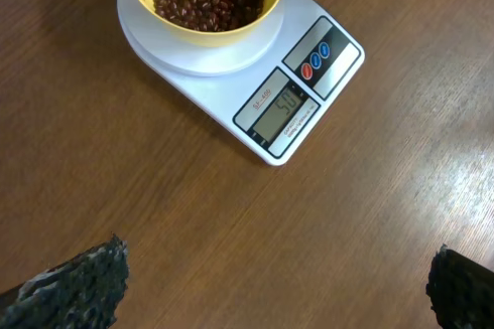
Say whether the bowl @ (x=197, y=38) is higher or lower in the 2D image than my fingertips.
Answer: Higher
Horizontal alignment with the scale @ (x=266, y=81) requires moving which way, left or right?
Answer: left
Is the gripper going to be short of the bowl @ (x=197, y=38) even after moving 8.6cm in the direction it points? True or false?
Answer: True
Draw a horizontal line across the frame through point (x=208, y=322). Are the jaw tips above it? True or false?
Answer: True
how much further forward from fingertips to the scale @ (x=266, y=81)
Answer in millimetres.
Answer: 225
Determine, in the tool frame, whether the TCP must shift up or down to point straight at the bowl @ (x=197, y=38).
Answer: up
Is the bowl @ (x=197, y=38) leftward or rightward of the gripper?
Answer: left
